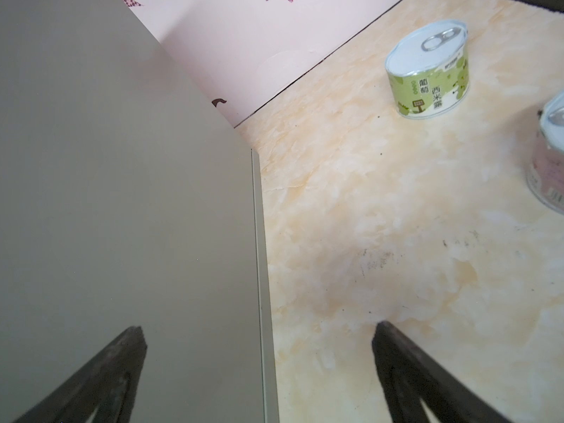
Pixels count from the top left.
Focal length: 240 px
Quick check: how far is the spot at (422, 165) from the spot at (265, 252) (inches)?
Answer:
approximately 8.3 in
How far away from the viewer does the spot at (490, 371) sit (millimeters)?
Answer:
approximately 181 mm
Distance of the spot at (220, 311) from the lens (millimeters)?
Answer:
approximately 222 mm
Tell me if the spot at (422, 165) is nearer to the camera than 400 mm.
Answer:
yes
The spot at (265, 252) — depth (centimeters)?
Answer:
approximately 32.9 cm
